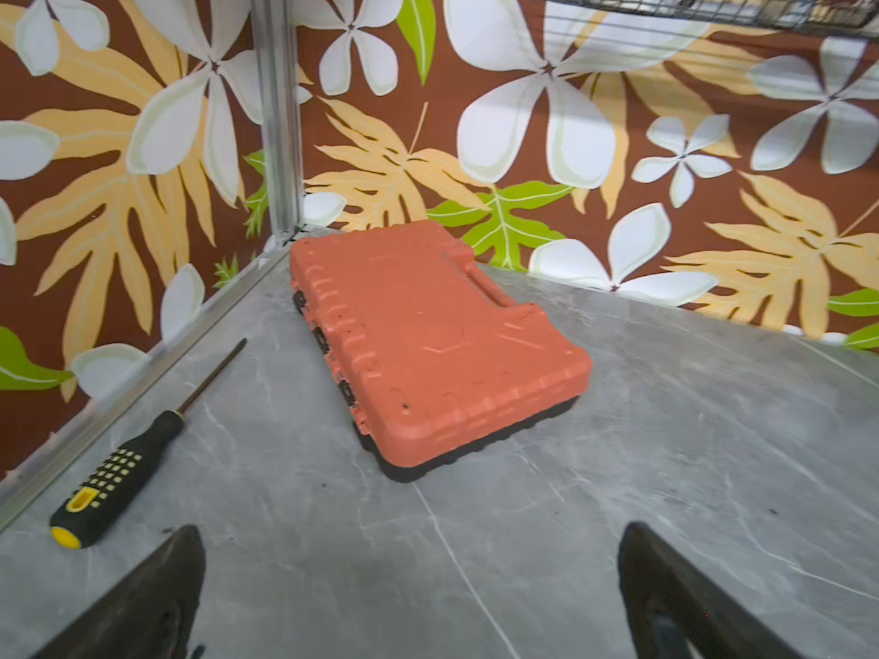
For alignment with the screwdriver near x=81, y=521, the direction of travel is left.
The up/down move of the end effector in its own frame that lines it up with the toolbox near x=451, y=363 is 8.7 cm down.
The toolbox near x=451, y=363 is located 22.6 cm from the end effector's fingertips.
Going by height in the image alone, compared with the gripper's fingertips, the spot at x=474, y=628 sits lower.
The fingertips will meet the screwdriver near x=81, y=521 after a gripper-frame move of 18.8 cm left, 11.8 cm down and 10.0 cm forward.
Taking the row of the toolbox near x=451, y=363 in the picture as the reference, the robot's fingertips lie below it.
